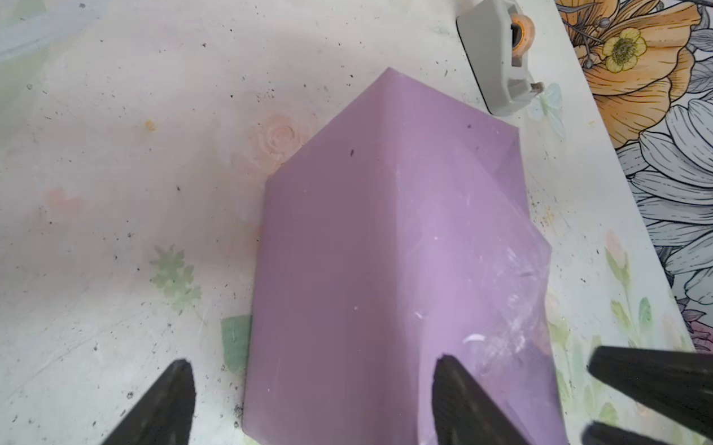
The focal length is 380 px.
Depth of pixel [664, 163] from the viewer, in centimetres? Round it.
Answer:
It's roughly 64 cm from the lens.
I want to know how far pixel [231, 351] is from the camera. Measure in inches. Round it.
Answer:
It's about 9 in away.
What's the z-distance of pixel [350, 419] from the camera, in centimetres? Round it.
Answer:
I'd estimate 13 cm.
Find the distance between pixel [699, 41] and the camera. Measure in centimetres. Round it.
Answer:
Maybe 58 cm.
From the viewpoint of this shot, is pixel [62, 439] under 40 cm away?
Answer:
Yes.
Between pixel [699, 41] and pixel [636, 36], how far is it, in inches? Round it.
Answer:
Around 3 in, point to point.
